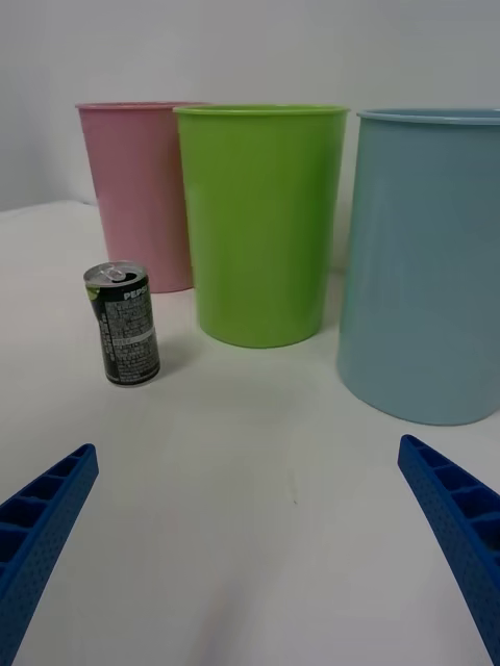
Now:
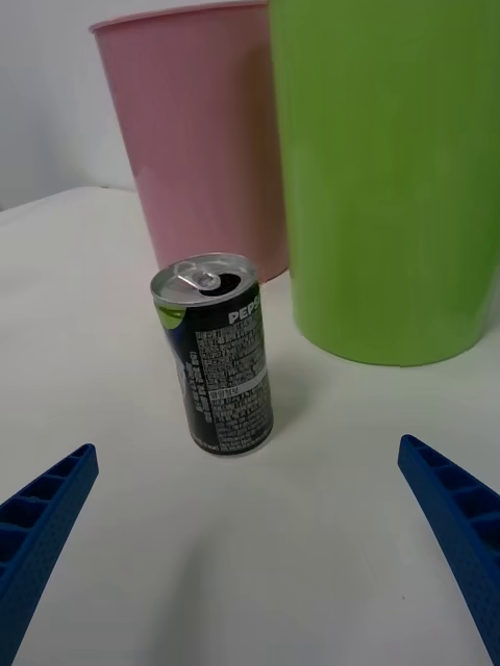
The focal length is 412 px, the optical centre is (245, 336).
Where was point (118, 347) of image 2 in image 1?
[70, 321]
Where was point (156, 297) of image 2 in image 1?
[86, 281]
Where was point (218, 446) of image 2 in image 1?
[118, 378]
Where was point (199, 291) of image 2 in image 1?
[111, 281]
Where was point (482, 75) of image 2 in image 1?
[279, 179]
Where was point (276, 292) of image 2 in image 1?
[192, 297]
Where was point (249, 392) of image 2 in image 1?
[138, 344]
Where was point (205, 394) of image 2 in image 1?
[110, 341]
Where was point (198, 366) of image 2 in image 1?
[106, 323]
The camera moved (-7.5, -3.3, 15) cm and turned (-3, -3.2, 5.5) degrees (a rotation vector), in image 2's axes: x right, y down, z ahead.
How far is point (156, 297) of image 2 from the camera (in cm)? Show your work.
Match in image 1: (86, 281)
Lens distortion: small
With the camera's turn undone = (86, 281) rotated by (3, 3.2, -5.5) degrees = (105, 274)
Parallax in x = 105 - 156 = -51 px
Pixels from centre = 105 - 245 = -140 px
Depth = (focal length · move right - pixels from centre · move ahead) / parallax = (412 · (-7.5) - (-140) · 15) / (-51) = (-3090 - (-2100)) / (-51) = -990 / (-51) = 19.4 cm
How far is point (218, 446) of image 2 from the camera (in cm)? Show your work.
Match in image 1: (118, 378)
Lens distortion: small
With the camera's turn undone = (118, 378) rotated by (3, 3.2, -5.5) degrees = (147, 366)
Parallax in y = 366 - 446 = -80 px
Pixels from centre = 366 - 336 = 30 px
Depth = (focal length · move down - pixels from centre · move ahead) / parallax = (412 · (-3.3) - 30 · 15) / (-80) = (-1359.6 - 450) / (-80) = -1809.6 / (-80) = 22.6 cm
